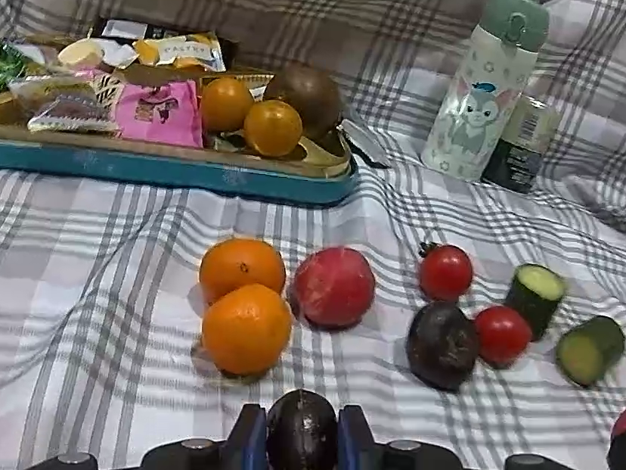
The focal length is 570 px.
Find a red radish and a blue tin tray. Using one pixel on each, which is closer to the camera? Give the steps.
Red radish: at (334, 287), depth ≈ 28.5 cm
Blue tin tray: at (151, 169), depth ≈ 35.5 cm
Comparison: 28.5 < 35.5
Closer to the camera: red radish
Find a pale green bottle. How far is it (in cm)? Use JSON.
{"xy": [484, 89], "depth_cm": 46.9}
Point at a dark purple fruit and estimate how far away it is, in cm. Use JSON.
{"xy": [302, 449], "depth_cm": 14.2}
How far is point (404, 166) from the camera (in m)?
0.483
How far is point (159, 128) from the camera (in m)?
0.363
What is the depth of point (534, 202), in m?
0.524
